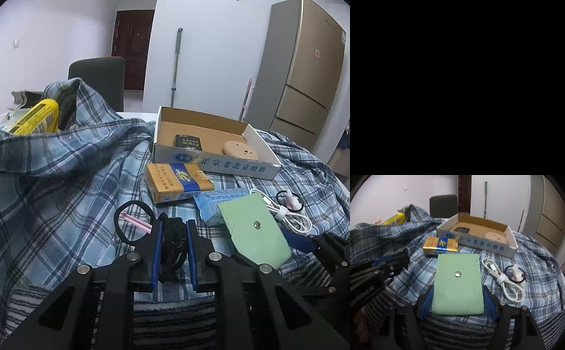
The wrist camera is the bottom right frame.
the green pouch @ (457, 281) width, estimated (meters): 0.069
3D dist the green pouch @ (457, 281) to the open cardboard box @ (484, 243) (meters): 0.141
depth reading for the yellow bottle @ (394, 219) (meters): 0.192
